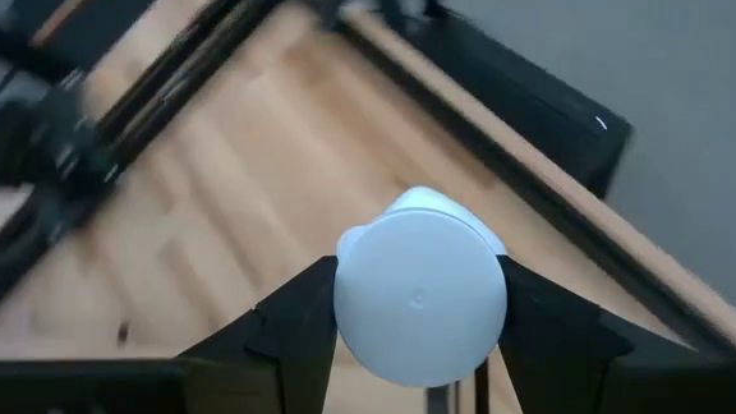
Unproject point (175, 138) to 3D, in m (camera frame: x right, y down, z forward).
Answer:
(-0.242, -0.086, 0.525)

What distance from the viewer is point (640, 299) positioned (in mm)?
306

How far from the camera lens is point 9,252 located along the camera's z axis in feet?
1.813

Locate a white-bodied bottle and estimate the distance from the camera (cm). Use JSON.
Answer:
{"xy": [419, 297], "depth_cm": 9.1}

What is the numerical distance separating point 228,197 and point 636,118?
1112 millimetres

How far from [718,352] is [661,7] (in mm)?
1243

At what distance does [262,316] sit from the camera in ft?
0.235

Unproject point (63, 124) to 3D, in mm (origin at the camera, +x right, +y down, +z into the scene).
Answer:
(-381, -103, 522)

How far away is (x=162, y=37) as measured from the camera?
22.75 inches

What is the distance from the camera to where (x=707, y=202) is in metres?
0.995

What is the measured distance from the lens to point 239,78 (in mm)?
511

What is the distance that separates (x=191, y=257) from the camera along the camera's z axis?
1.556ft

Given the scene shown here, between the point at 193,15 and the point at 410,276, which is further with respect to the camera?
the point at 193,15

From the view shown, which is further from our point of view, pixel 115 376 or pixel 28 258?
pixel 28 258

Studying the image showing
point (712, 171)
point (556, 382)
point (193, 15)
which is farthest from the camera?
point (712, 171)

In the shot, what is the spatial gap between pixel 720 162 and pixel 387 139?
41.16 inches

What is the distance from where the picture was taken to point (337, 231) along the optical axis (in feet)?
1.363

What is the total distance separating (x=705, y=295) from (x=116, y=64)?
0.735m
